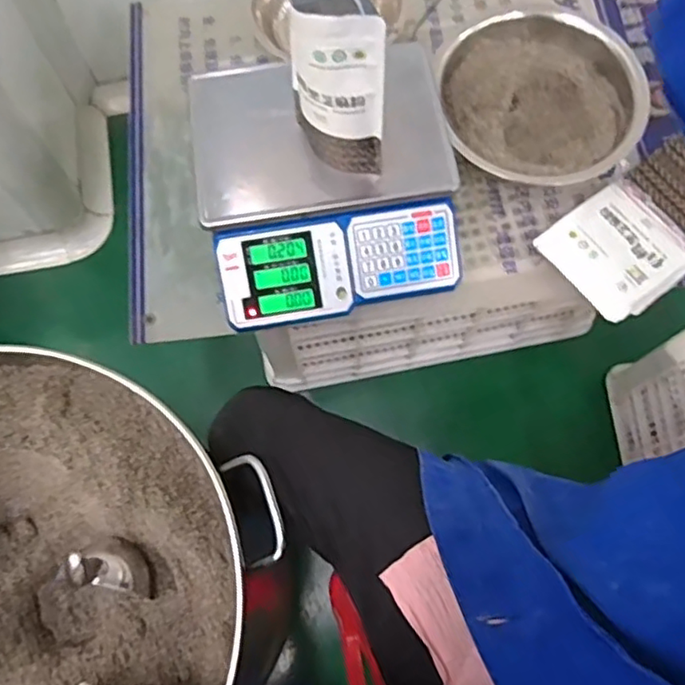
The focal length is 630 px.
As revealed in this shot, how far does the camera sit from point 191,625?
1.990 feet

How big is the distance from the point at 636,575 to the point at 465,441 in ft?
2.90

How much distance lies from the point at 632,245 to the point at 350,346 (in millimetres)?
429

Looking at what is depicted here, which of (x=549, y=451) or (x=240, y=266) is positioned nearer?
(x=240, y=266)

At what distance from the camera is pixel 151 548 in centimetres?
59.0

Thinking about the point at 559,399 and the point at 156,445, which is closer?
the point at 156,445

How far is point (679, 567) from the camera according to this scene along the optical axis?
343 millimetres

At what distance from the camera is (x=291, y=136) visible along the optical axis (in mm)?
821

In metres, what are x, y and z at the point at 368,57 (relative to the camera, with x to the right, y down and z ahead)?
(0.024, -0.258, 0.573)

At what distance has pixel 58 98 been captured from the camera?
3.919 ft

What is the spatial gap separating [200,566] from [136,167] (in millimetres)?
566

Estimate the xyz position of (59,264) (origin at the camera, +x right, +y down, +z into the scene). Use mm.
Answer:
(-552, -152, 1234)

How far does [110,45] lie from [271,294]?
75.5cm

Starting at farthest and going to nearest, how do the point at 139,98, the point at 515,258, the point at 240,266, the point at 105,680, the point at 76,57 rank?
1. the point at 76,57
2. the point at 139,98
3. the point at 515,258
4. the point at 240,266
5. the point at 105,680

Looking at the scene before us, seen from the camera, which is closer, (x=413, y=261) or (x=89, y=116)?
(x=413, y=261)

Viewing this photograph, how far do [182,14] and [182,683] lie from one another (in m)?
0.89

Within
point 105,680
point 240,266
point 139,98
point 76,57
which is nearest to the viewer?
point 105,680

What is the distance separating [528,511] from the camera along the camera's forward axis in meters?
0.53

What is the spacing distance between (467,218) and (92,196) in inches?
30.89

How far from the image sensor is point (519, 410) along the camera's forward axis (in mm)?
1235

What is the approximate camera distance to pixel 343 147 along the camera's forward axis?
2.281 ft

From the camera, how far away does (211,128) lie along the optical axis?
0.79m

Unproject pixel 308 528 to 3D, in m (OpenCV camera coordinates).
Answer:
(-0.033, 0.180, 0.611)
